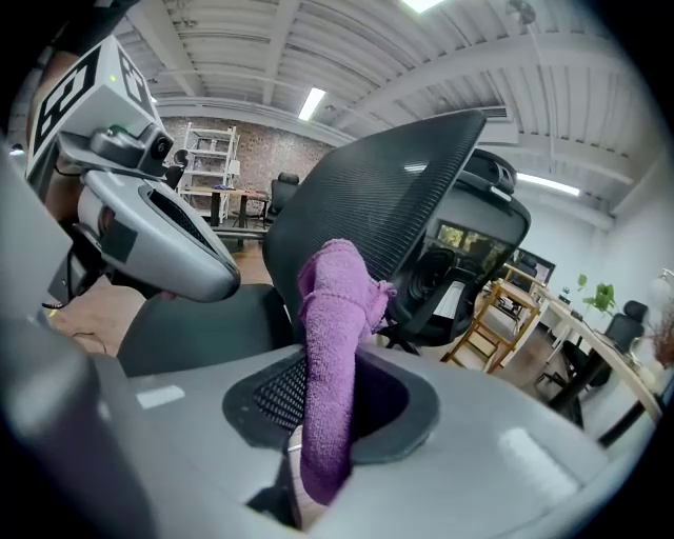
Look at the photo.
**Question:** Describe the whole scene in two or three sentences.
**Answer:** A gripper is close to office chairs in a large room with exposed ceiling beams, holding a soft fabric item. A second gripper-like device with a black-and-white marker is at the left. Desks, more chairs, shelving and a brick wall can be seen in the background.

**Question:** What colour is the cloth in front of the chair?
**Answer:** The cloth is purple.

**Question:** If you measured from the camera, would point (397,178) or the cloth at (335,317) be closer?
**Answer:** cloth at (335,317)

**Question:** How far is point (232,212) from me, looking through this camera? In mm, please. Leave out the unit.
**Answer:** 3051

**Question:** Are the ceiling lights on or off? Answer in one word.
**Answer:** On

